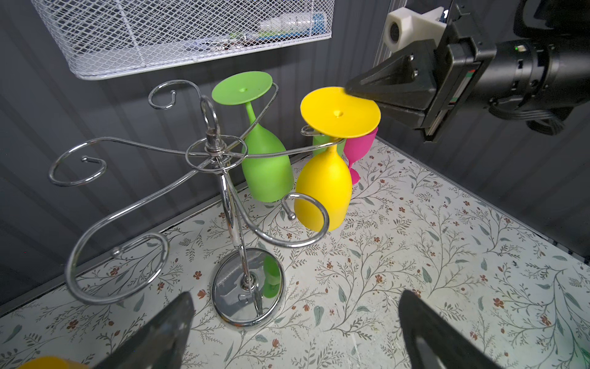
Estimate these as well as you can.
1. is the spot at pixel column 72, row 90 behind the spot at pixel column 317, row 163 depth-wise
yes
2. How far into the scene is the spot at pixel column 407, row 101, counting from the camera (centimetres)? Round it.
~19 cm
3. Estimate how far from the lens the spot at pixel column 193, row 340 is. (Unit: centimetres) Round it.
~36 cm
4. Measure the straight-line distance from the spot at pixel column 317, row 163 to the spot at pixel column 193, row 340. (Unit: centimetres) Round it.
~37 cm
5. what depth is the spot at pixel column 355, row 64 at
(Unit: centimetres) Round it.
~68 cm
